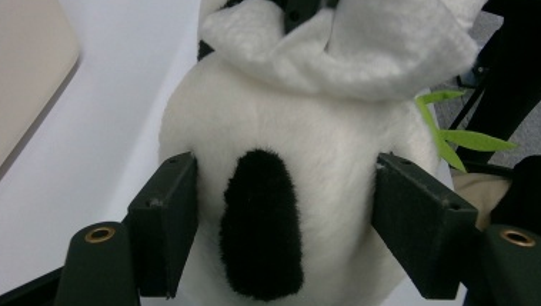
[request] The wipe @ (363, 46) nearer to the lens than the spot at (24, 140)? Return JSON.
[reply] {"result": true}
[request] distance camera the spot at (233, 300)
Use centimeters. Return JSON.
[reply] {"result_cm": 9.1}
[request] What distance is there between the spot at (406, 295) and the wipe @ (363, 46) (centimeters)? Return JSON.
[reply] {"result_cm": 17.1}
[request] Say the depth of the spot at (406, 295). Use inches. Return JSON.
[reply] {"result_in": 7.5}
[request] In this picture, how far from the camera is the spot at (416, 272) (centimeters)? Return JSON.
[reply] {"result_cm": 7.3}
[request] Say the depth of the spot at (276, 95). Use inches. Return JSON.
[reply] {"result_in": 3.1}
